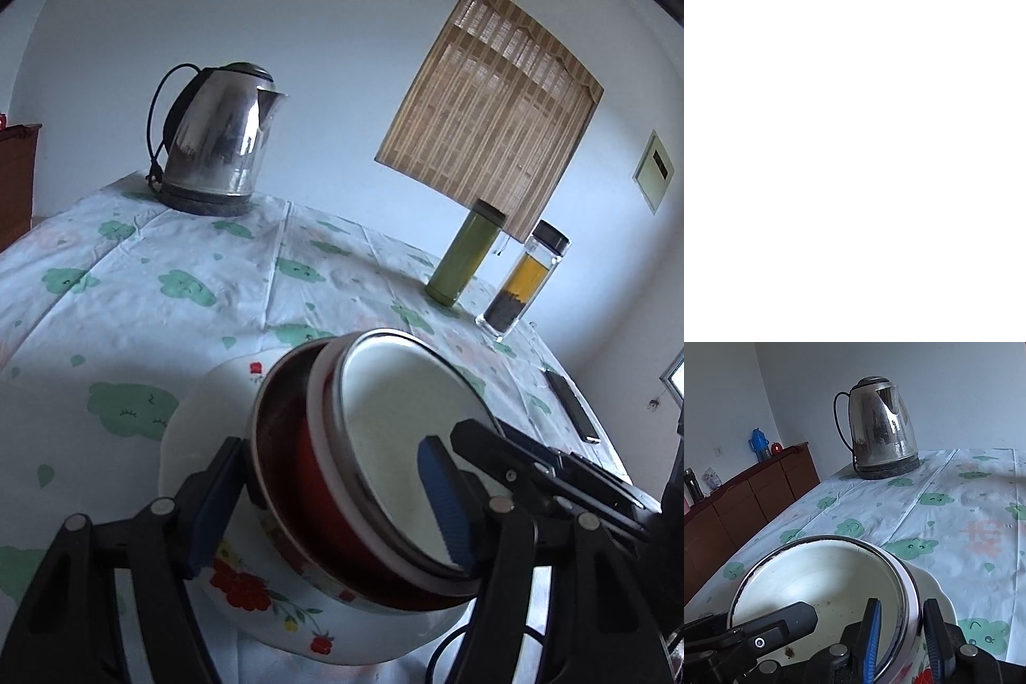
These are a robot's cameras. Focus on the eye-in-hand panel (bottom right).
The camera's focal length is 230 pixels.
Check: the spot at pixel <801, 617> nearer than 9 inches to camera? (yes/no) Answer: Yes
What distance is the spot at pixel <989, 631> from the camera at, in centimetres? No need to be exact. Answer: 15 centimetres
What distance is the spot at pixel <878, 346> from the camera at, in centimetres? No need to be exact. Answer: 148 centimetres
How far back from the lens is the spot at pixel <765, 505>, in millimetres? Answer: 2038 millimetres
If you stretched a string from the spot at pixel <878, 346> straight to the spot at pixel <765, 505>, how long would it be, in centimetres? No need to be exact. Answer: 165 centimetres
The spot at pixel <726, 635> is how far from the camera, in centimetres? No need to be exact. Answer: 8 centimetres
